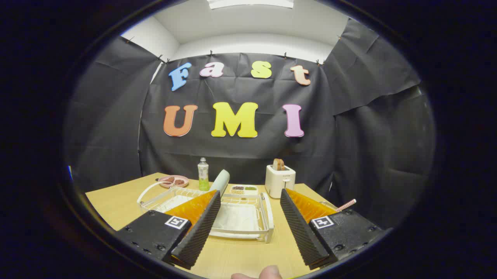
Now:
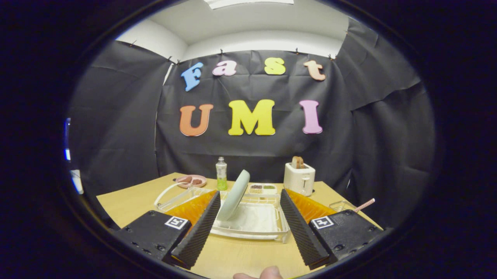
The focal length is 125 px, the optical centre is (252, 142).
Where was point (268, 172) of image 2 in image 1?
[249, 173]
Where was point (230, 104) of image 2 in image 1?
[215, 105]
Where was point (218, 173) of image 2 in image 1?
[200, 173]
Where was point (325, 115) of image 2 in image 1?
[308, 119]
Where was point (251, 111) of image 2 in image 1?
[235, 113]
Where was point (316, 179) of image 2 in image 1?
[297, 181]
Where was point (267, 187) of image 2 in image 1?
[249, 188]
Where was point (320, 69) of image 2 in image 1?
[306, 74]
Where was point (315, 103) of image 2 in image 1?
[298, 107]
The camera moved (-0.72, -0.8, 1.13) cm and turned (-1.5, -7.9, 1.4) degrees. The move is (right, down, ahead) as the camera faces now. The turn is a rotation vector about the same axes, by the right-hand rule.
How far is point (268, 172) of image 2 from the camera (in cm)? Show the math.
Same point in image 1: (249, 173)
Lens distortion: too large to triangulate
Estimated depth ≈ 88.4 cm
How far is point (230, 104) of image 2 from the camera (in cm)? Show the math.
Same point in image 1: (215, 105)
Lens distortion: too large to triangulate
Estimated depth ≈ 91.0 cm
